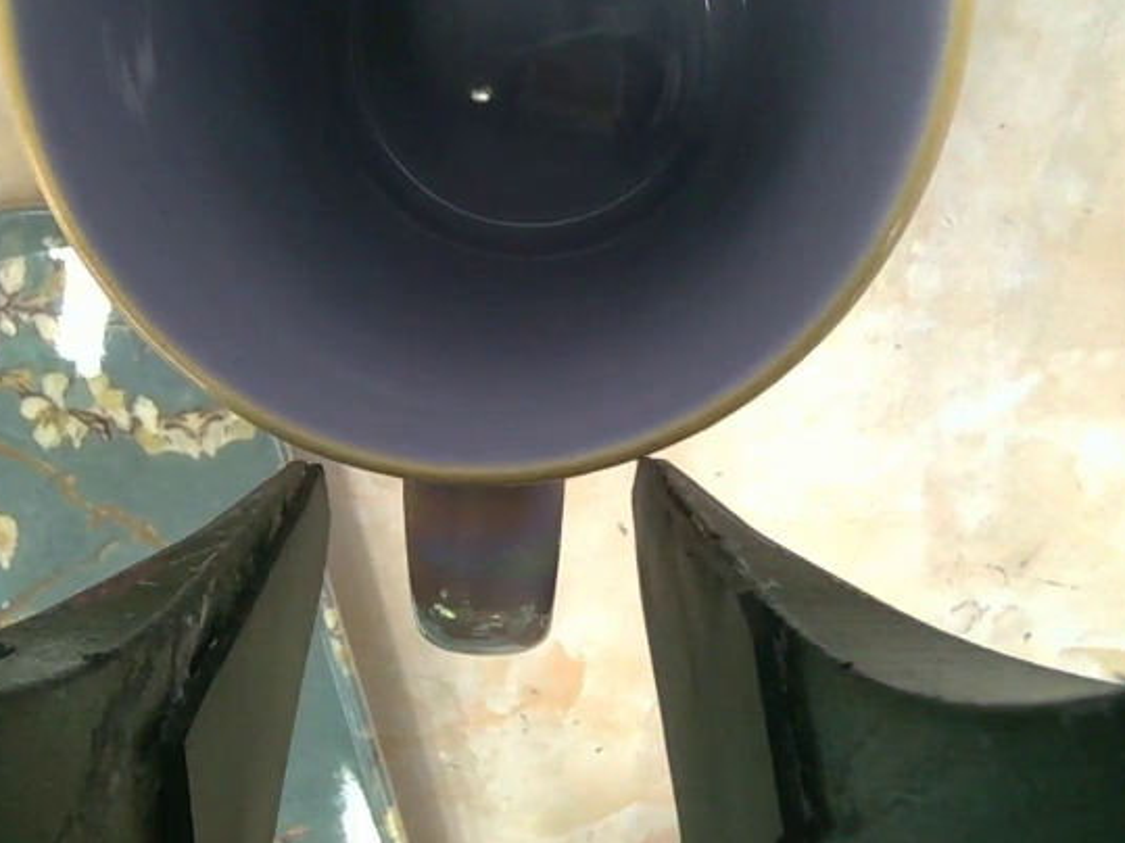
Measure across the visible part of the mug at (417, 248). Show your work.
Physical span ≈ 7.3 cm
Opposite edges: (78, 248), (890, 248)
Apparent span = 890 - 78 = 812 px
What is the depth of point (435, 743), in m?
0.241
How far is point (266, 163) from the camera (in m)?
0.116
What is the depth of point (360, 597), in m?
0.229
